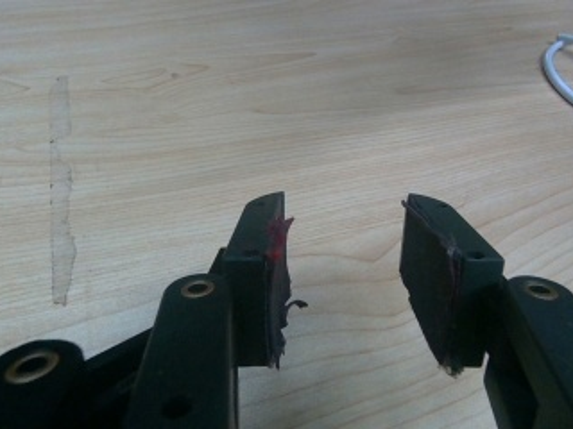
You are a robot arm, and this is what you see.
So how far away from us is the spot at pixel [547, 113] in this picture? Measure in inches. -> 9.2
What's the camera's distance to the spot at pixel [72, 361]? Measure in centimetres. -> 5.9
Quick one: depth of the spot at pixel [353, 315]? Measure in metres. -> 0.147
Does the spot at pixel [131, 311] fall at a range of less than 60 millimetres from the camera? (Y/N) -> N.
